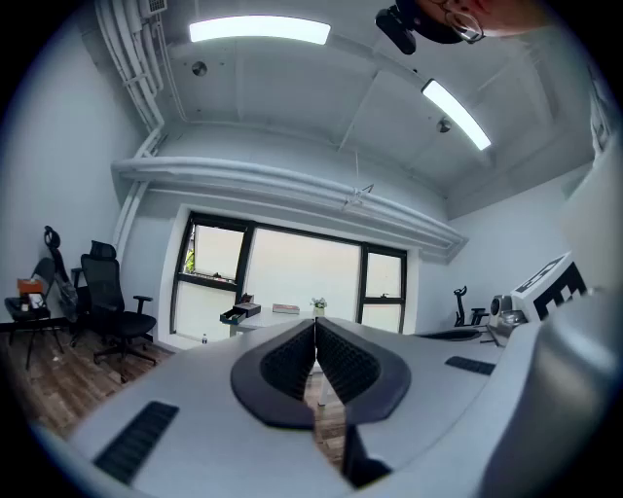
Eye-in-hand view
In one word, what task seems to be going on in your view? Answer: Unclear
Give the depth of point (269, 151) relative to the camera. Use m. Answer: 1.69 meters
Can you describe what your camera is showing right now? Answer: A fisheye view of a bright office-like room with grey desk surfaces, black office chairs, wide windows, pipes along the walls and ceiling, a dark gripper in front, and part of a person's head at the top.
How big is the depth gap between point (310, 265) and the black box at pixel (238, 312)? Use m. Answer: 0.98 meters
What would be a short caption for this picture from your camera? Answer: Fisheye view of an office
